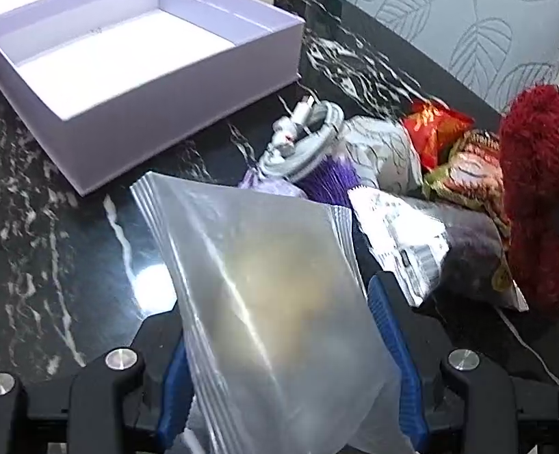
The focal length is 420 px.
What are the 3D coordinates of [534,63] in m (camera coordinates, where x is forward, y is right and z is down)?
(0.403, 0.303, -0.184)

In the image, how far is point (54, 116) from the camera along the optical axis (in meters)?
0.215

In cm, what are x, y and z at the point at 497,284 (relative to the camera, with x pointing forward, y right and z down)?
(20.3, 11.6, 3.4)

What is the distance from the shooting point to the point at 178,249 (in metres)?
0.096

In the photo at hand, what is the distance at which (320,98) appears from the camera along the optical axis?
348mm

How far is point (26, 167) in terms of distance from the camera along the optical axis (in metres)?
0.260

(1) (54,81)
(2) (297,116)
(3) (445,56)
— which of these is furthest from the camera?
(3) (445,56)

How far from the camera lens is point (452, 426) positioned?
0.223 feet

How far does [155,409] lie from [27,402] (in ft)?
0.093

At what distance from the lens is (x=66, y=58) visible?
1.156 ft

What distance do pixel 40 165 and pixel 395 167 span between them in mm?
241

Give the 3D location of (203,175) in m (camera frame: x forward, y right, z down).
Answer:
(0.273, -0.050, -0.034)

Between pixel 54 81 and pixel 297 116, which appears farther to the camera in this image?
pixel 54 81

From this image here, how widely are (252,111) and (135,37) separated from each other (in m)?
0.176

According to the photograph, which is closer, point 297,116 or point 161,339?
point 161,339

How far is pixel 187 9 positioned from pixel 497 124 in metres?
0.350

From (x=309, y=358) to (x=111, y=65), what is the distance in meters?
0.351

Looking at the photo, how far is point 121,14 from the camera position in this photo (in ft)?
1.330

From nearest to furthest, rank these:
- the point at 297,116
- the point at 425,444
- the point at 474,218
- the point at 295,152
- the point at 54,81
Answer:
the point at 425,444, the point at 474,218, the point at 295,152, the point at 297,116, the point at 54,81

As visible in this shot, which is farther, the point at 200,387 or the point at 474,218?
the point at 474,218

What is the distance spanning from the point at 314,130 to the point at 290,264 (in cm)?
15.3

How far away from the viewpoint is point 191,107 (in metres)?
0.283

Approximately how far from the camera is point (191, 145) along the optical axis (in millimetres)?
291
